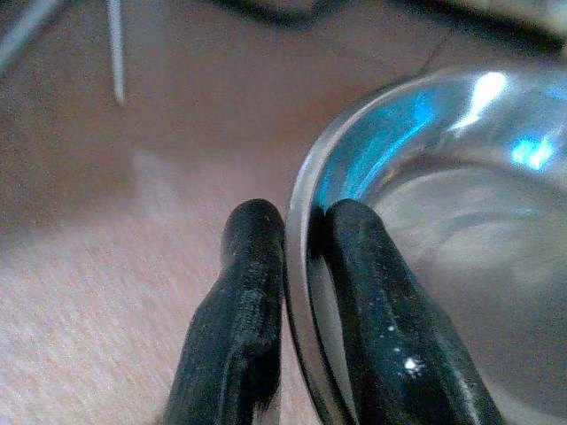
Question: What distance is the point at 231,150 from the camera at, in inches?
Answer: I'd say 6.2 inches.

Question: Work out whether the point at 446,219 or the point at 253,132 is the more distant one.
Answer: The point at 253,132 lies farther out.

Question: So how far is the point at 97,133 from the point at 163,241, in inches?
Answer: It's about 2.5 inches.

